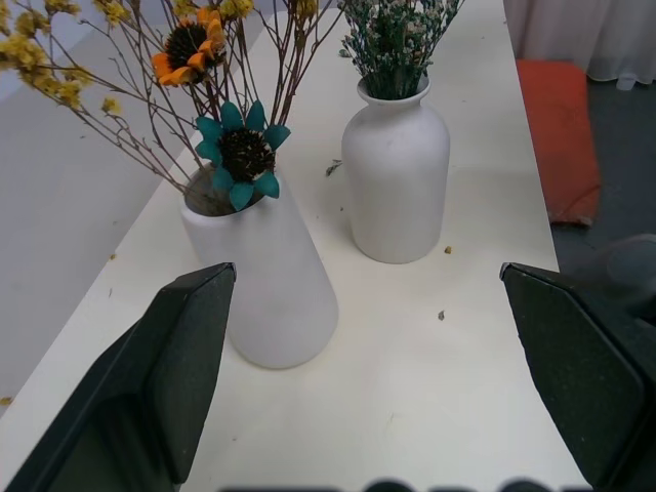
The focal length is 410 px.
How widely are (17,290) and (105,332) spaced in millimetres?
118

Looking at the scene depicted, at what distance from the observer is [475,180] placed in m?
0.384

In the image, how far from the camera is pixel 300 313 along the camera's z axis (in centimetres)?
24.9

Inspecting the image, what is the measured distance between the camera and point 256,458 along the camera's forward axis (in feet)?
0.814

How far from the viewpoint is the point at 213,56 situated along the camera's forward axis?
146 mm

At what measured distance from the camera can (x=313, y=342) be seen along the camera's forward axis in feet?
0.899

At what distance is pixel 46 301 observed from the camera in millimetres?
354

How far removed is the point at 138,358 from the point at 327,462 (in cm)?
21.2

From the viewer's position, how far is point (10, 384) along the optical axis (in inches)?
12.00

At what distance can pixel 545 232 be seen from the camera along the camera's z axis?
1.093 ft

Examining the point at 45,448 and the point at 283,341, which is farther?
the point at 283,341

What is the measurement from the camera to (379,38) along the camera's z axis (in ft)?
0.759

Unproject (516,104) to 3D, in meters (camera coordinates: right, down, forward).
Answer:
(0.214, -0.169, 0.456)

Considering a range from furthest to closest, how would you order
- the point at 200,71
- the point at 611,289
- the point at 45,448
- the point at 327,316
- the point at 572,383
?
the point at 611,289
the point at 327,316
the point at 200,71
the point at 572,383
the point at 45,448

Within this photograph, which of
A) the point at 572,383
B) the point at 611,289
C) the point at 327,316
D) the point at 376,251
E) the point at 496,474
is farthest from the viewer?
the point at 611,289

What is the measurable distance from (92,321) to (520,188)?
15.49 inches

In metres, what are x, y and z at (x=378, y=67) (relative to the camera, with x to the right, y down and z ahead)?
(0.030, -0.112, 0.244)

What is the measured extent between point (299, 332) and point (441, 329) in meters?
0.104

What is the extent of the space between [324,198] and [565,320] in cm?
32.9

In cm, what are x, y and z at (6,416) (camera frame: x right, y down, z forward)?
(-23.3, 12.0, 28.8)

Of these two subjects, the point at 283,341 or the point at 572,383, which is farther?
the point at 283,341

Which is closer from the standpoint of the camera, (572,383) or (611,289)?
(572,383)

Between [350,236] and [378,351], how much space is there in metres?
0.114
